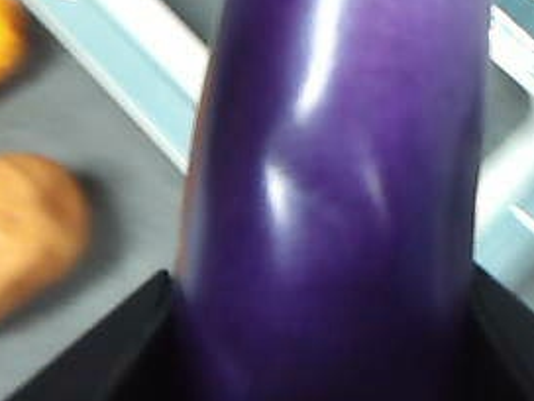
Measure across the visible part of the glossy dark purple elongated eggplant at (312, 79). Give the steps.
Actual size ~ 3.0 cm
Edges: (209, 70), (483, 94)
Size in pixels = sqrt((483 - 209)**2 + (94 - 70)**2) = 275 px
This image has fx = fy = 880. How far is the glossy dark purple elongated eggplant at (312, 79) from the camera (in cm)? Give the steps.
Depth = focal length * actual size / size in pixels = 880 * 3.0 / 275 = 9.6 cm
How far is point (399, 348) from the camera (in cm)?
8.8
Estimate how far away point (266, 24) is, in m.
0.092
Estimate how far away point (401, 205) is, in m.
0.089
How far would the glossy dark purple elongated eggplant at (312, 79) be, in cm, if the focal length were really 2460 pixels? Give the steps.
Depth = focal length * actual size / size in pixels = 2460 * 3.0 / 275 = 26.8 cm
